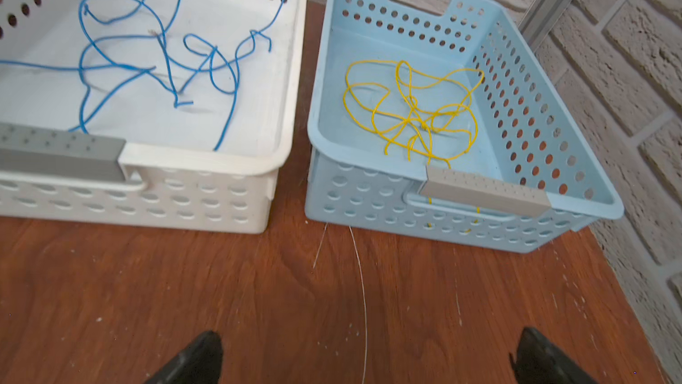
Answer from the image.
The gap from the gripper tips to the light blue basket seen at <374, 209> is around 4.1 in.
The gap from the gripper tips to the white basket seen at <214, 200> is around 4.4 in.
